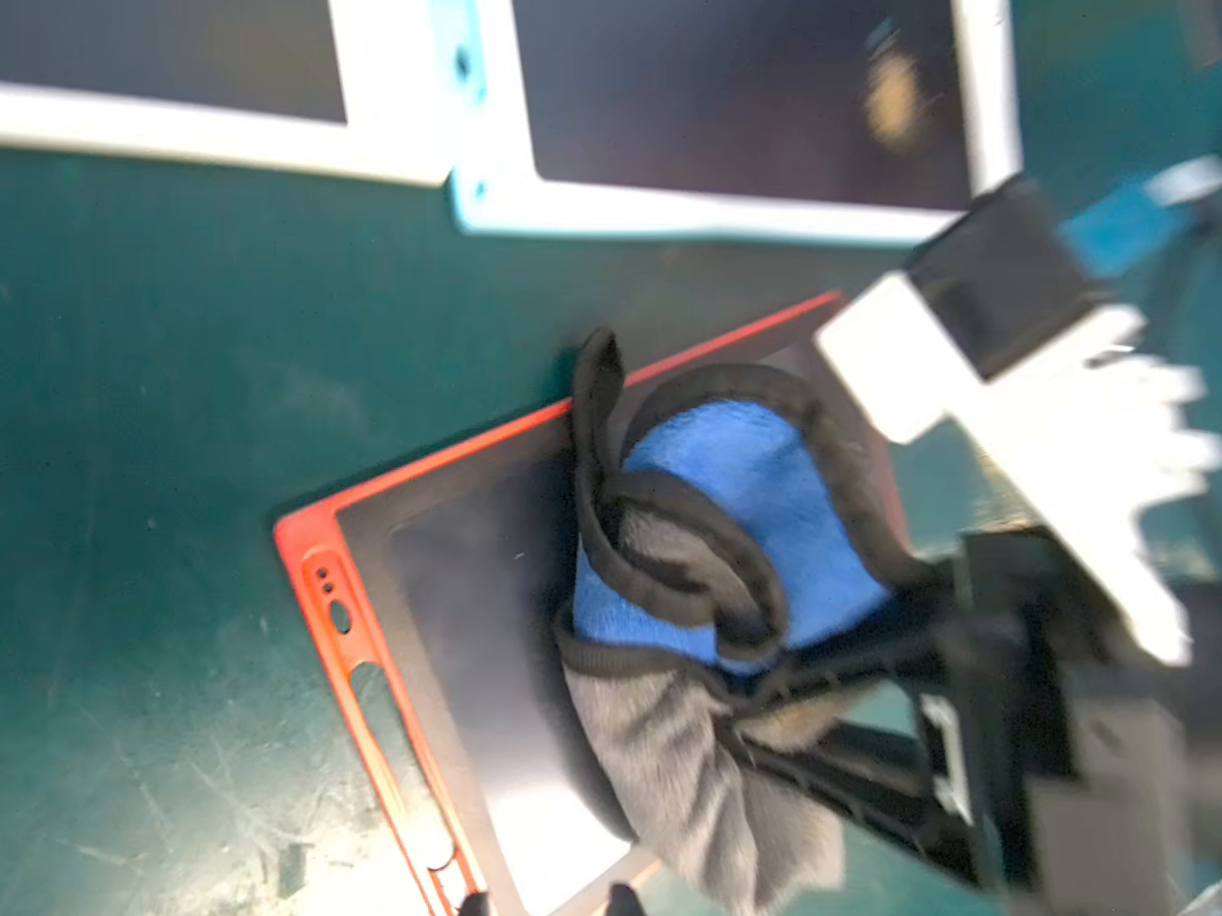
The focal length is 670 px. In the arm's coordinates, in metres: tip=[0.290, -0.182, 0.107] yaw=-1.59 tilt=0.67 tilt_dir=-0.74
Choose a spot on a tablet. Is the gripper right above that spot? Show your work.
Tablet: at (430, 561)
Going straight down, the gripper lands at: (385, 716)
Error right in the image ≈ 0.011 m
Error up in the image ≈ 0.038 m
Image right, in the arm's axes = (cos(yaw), sin(yaw)) = (cos(-1.59), sin(-1.59)) = (-0.019, -1.000)
Image up, in the arm's axes = (-sin(yaw), cos(yaw)) = (1.000, -0.019)
Move = error right × image right + error up × image up = 0.011 × (-0.019, -1.000) + 0.038 × (1.000, -0.019) = (0.038, -0.012) m
Target = tip + move = (0.290, -0.182) + (0.038, -0.012) = (0.328, -0.194) m
Distance to move = √(0.038² + (-0.012)²) = 0.040 m
Lined up (within 0.02 m)? 0.040 ≥ 0.02, so no
